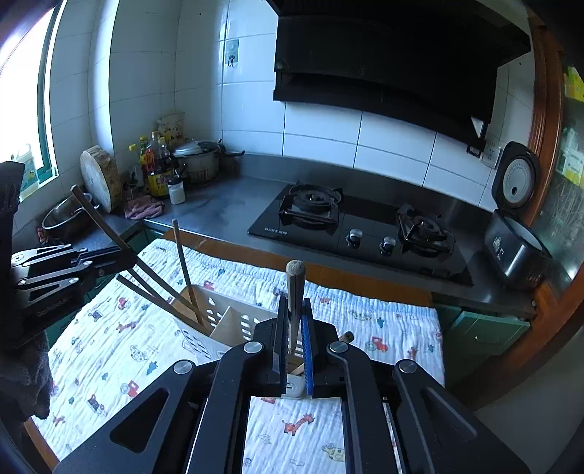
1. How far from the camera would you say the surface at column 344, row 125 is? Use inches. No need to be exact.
33 inches
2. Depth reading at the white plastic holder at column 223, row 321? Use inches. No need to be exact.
11 inches
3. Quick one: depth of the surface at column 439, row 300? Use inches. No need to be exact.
21 inches
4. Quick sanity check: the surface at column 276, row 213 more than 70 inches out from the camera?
Nope
